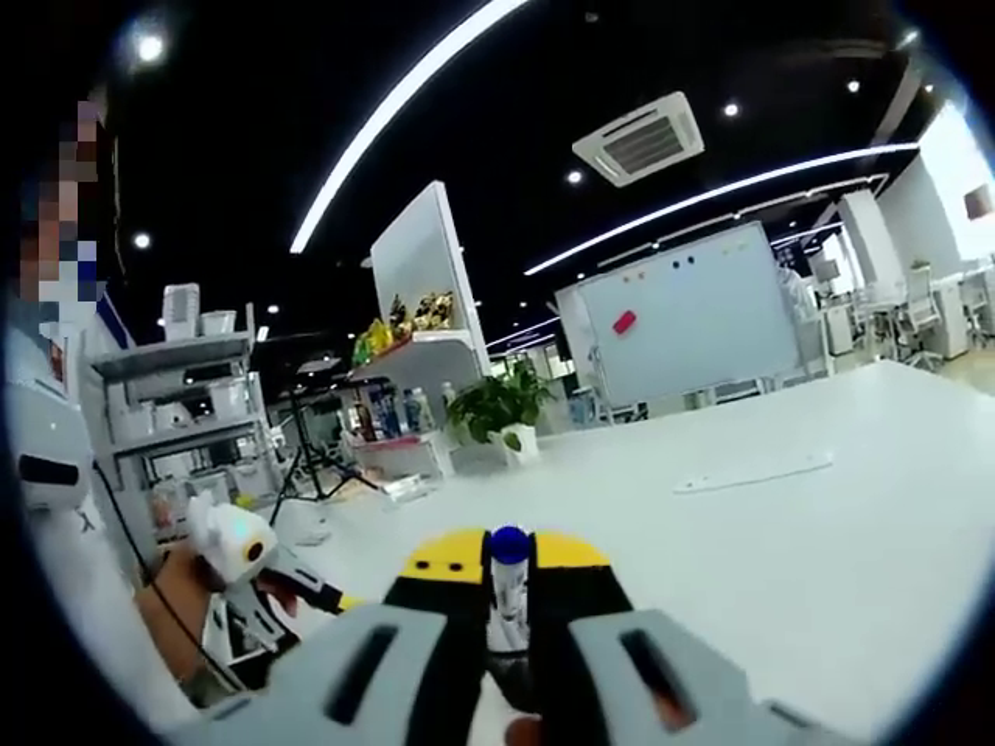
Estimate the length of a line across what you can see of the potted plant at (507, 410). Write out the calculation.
Real size ≈ 27.8 cm
Edge pixels: (485, 441), (535, 374)
Apparent size = √((535 - 485)² + (441 - 374)²) = 84 px
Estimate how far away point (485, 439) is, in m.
1.03
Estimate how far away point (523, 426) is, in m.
1.02
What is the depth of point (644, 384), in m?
1.34
